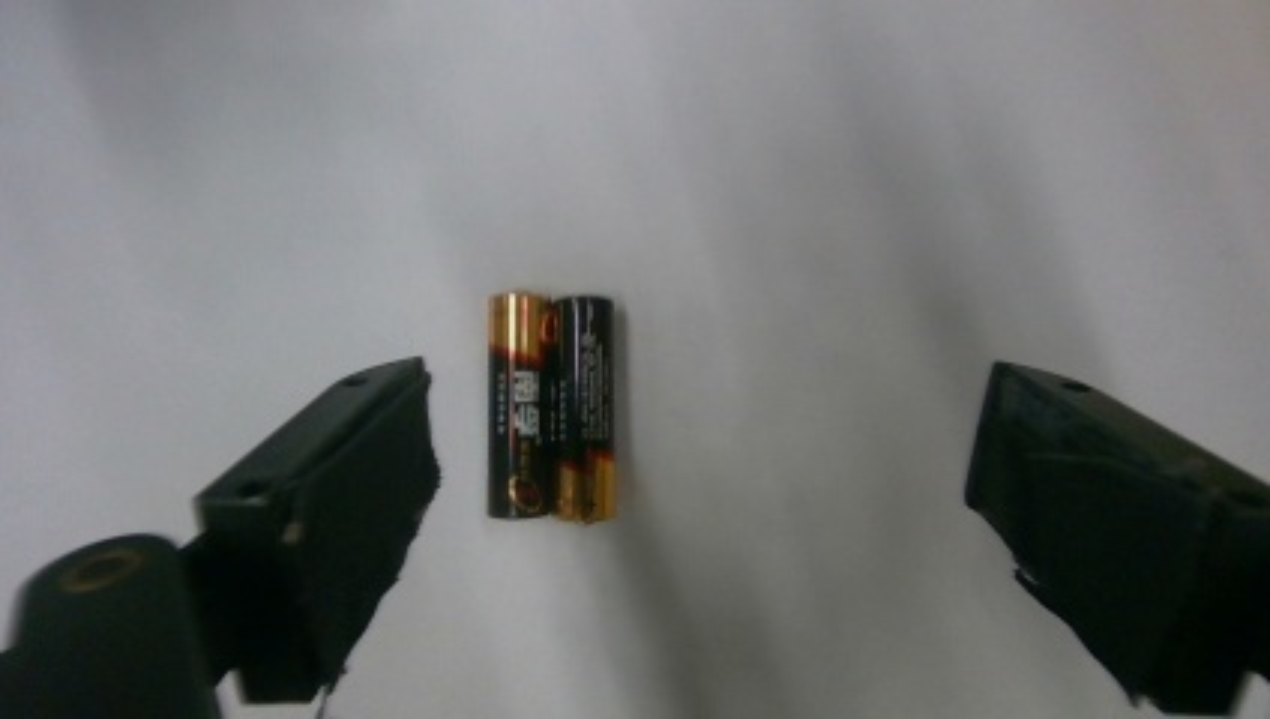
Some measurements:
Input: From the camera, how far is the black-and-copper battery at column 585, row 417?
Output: Around 14.2 centimetres
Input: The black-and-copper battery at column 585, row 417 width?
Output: Around 1.3 centimetres
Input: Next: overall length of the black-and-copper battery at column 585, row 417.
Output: Around 4.9 centimetres
